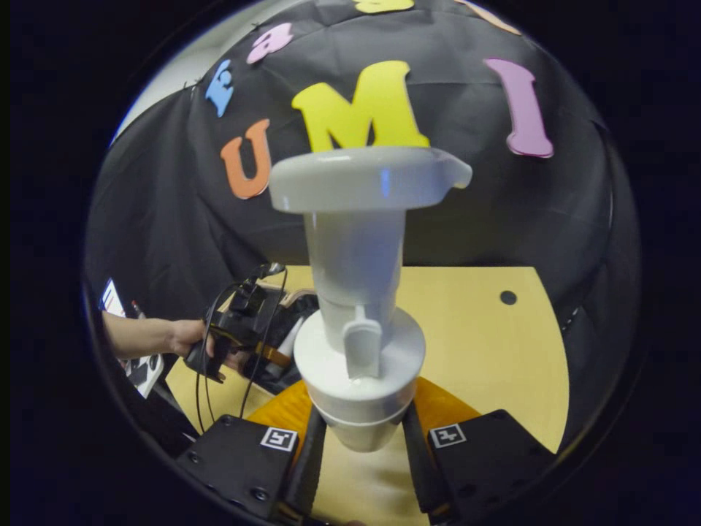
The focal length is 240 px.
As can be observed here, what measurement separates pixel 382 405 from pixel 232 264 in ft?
2.925

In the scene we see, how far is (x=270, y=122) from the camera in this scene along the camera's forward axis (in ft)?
1.966

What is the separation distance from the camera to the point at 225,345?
33.8cm

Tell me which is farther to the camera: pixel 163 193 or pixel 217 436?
pixel 163 193

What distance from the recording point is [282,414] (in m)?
0.085

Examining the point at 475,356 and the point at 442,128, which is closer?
the point at 475,356

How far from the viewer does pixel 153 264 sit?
764mm

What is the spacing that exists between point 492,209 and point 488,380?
510 millimetres

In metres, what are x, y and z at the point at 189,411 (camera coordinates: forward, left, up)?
(0.383, 0.418, -0.410)

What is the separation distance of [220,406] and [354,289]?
23.23 inches

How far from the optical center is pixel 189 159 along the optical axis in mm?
611

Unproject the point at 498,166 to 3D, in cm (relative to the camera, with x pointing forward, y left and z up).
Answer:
(50.1, -38.4, 30.2)

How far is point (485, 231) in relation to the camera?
2.080 feet

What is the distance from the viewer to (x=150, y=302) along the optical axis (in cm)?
83.8

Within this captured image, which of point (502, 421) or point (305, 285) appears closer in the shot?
point (502, 421)

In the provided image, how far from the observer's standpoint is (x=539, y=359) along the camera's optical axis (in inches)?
13.56

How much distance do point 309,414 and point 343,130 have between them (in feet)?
2.418

